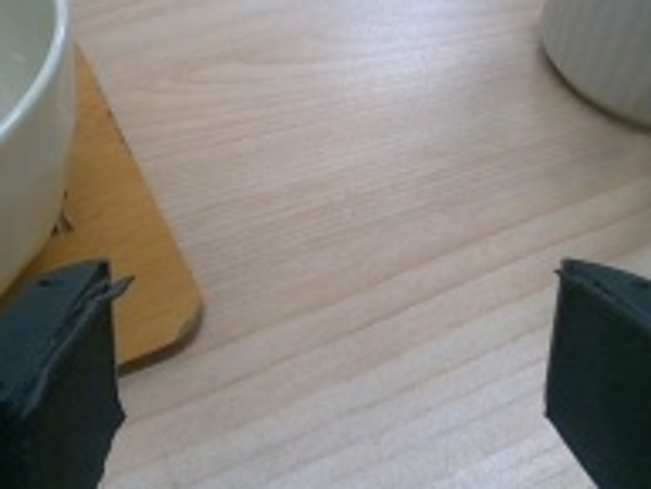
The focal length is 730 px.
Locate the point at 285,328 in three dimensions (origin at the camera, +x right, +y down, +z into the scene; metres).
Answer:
(-0.011, 0.022, 0.187)

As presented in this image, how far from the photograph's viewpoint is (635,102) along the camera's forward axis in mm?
229

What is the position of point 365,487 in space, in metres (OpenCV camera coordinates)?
(0.009, 0.054, 0.162)

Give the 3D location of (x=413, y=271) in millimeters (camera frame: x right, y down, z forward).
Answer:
(23, 7, 201)

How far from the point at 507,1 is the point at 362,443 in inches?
7.27

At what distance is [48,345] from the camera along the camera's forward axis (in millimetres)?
75

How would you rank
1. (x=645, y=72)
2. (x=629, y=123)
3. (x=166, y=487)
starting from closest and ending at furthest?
(x=166, y=487)
(x=645, y=72)
(x=629, y=123)

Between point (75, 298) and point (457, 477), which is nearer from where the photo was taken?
point (75, 298)

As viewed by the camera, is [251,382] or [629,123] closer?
[251,382]

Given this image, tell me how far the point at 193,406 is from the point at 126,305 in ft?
0.11

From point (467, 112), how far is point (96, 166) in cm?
11.8

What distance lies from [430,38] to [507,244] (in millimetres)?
93

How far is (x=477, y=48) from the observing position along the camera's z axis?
10.34 inches

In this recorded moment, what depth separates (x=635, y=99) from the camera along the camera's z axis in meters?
0.23

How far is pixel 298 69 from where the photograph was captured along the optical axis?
0.25 metres

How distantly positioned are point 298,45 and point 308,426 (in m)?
0.14

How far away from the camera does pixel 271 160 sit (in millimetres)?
225

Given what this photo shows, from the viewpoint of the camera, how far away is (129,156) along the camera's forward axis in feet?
0.71

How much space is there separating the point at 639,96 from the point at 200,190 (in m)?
0.13

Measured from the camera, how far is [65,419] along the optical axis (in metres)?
0.07

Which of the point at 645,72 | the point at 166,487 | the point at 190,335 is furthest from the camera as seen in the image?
the point at 645,72

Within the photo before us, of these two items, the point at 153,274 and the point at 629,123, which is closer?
the point at 153,274

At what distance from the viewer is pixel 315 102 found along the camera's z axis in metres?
0.24
